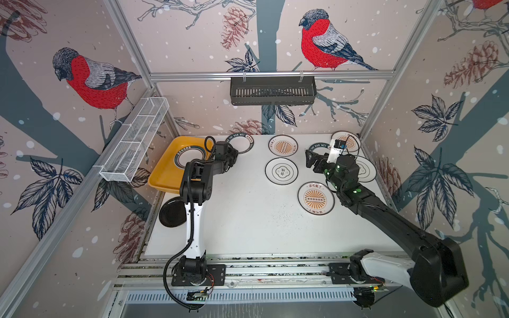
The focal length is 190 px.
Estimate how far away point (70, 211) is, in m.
0.539
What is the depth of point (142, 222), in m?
0.907
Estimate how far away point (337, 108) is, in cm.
112.9
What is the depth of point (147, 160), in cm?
96.2
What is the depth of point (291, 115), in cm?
117.0
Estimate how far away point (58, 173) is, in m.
0.544
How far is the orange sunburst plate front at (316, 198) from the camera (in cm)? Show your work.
Edges: (303, 185), (328, 210)
True size ≈ 16.7 cm
Apparent size = √((328 - 303)² + (210 - 185)²) = 35 px
Distance from the camera = focal length × true size / apparent size = 190 × 16.7 / 35 = 90.7 cm
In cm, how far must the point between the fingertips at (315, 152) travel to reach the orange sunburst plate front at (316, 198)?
26.9
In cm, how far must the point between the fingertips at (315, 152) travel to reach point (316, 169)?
11.1
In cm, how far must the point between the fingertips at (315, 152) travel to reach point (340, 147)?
13.7
